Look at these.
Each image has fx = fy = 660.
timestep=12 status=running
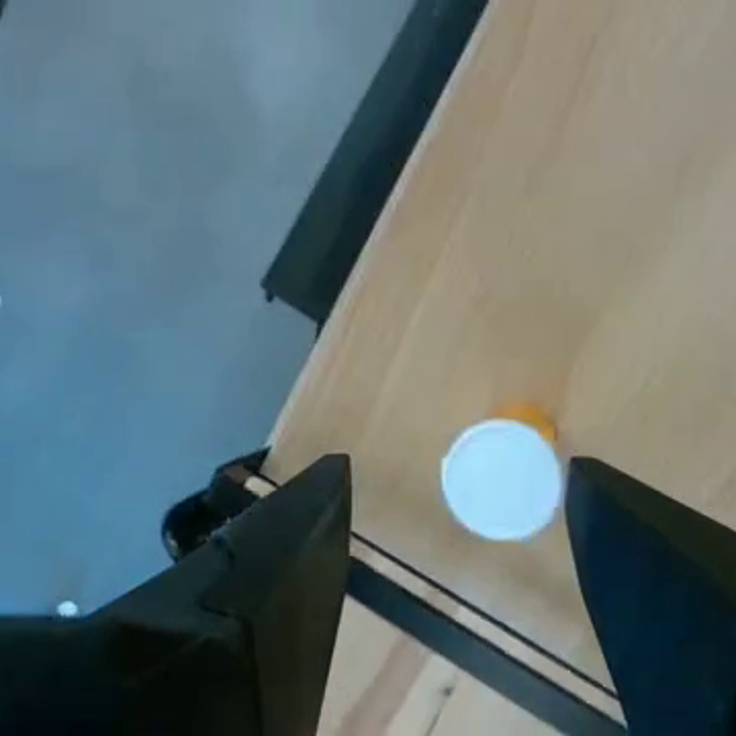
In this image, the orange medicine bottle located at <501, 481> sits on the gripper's right.
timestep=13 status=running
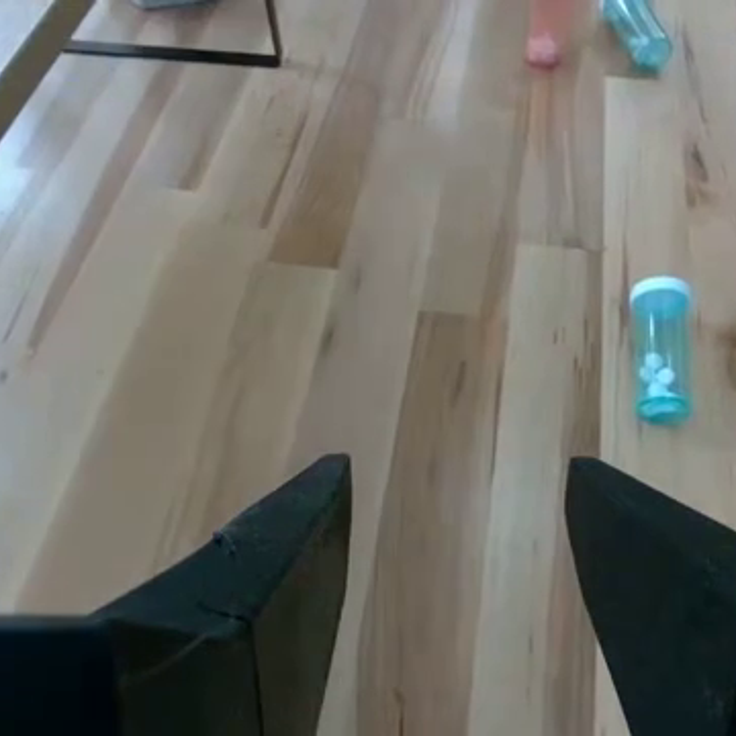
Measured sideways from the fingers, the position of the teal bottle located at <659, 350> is 10.0 cm right.
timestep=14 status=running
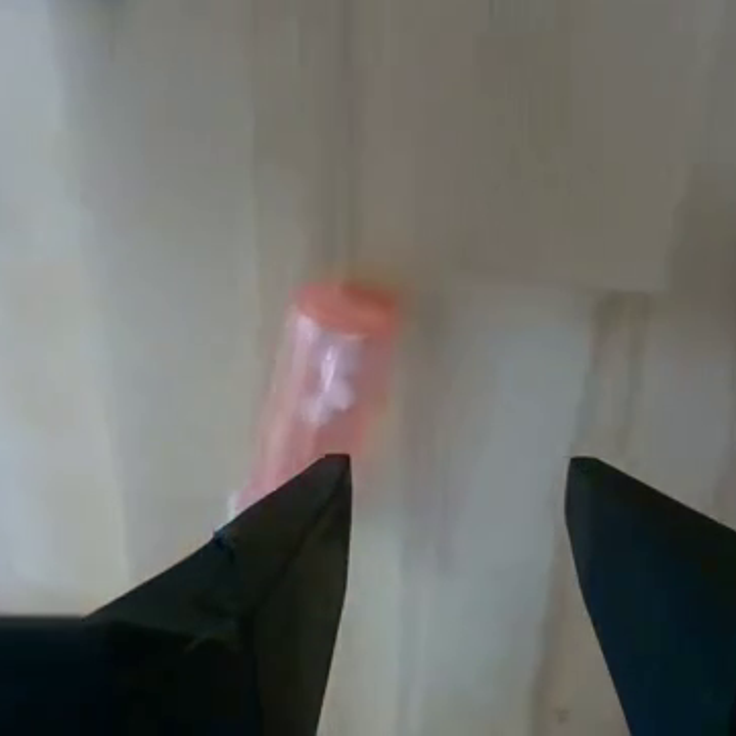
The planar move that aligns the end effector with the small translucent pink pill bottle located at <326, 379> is 2.9 cm left and 0.3 cm up.
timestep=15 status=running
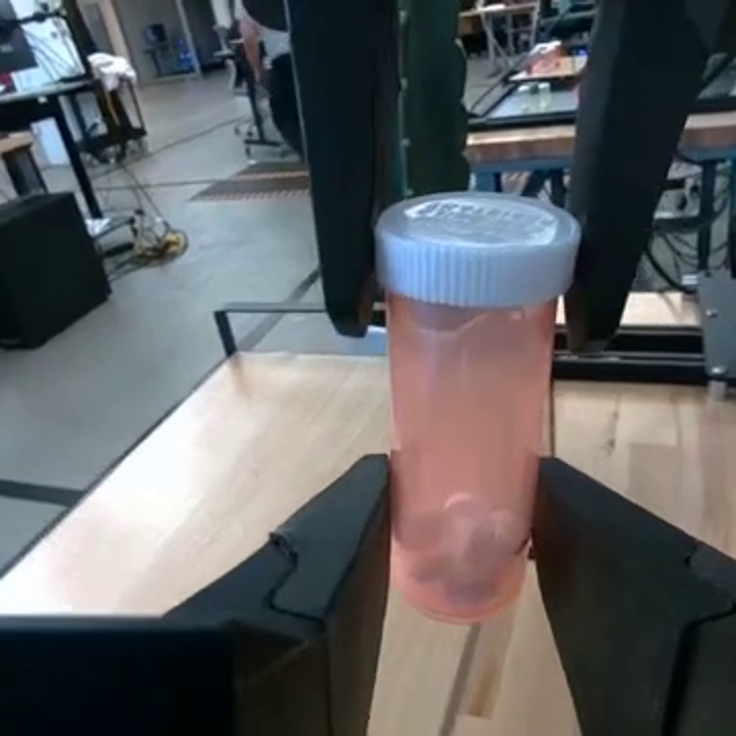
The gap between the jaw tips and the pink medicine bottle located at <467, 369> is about 3.0 cm.
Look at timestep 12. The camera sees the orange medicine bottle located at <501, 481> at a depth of 16.5 cm.
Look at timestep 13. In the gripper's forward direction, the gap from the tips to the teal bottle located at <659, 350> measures 18.4 cm.
